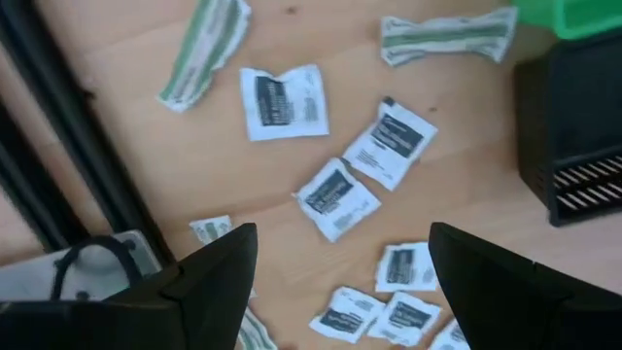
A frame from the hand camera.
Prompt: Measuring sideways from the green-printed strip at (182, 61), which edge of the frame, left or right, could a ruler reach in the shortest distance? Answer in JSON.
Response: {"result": "left"}

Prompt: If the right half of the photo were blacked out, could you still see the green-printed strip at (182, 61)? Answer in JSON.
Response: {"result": "yes"}

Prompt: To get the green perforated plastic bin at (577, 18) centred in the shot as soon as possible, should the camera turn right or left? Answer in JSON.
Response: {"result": "right"}

